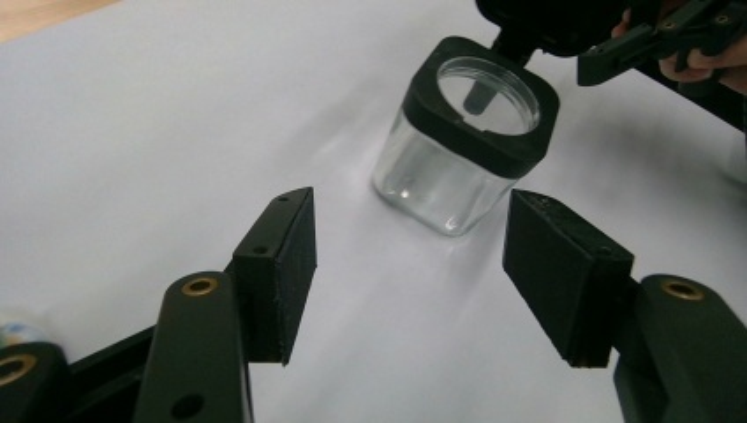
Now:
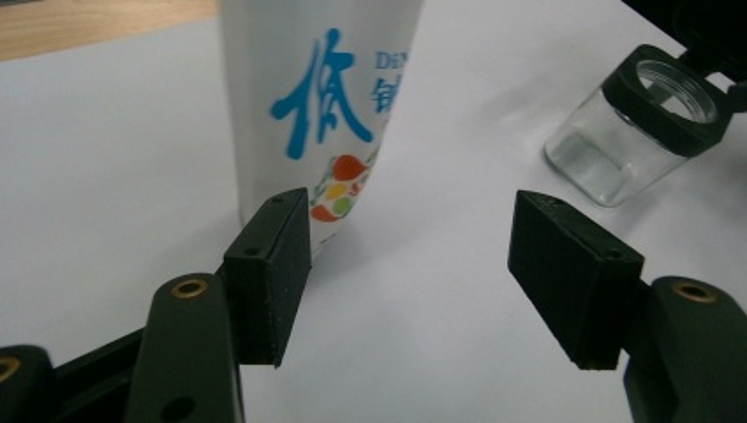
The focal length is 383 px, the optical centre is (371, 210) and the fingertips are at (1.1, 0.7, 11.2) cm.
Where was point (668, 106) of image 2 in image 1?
[489, 113]
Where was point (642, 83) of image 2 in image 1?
[446, 95]
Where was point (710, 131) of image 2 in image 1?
[533, 144]
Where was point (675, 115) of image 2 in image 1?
[488, 133]
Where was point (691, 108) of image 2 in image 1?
[518, 106]
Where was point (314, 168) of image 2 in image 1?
out of view
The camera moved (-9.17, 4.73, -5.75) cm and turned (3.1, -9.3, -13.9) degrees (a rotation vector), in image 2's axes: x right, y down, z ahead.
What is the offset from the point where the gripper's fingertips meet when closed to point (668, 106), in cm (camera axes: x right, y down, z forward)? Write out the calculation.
Same point in image 1: (489, 113)
Lens distortion: small
Corrected for the turn = (489, 113) rotated by (-3.1, 9.3, 13.9) degrees = (578, 169)
Disparity in x = 578 - 668 = -90 px
Pixels from centre = 578 - 371 = 207 px
Depth = (focal length · move right - pixels from centre · move ahead) / disparity = (383 · (-9.17) - 207 · (-5.75)) / (-90) = (-3512.11 - (-1190.25)) / (-90) = -2321.86 / (-90) = 25.8 cm
Right of the camera ≈ 20.3 cm
Down from the camera ≈ -7.1 cm
From the fingertips = (right, down, depth) - fingertips = (20.3, -7.1, 25.8) - (1.1, 0.7, 11.2) = (19.2, -7.8, 14.6) cm
Would closing now pinch that exact spot? no
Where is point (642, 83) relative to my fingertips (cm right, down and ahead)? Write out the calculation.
Same point in image 1: (446, 95)
Lens distortion: small
Corrected for the turn = (446, 95) rotated by (-3.1, 9.3, 13.9) degrees = (536, 141)
Disparity in x = 536 - 642 = -106 px
Pixels from centre = 536 - 371 = 165 px
Depth = (focal length · move right - pixels from centre · move ahead) / disparity = (383 · (-9.17) - 165 · (-5.75)) / (-106) = (-3512.11 - (-948.75)) / (-106) = -2563.36 / (-106) = 24.2 cm
Right of the camera ≈ 17.3 cm
Down from the camera ≈ -8.1 cm
From the fingertips = (right, down, depth) - fingertips = (17.3, -8.1, 24.2) - (1.1, 0.7, 11.2) = (16.2, -8.8, 13.0) cm
Would closing now pinch that exact spot? no
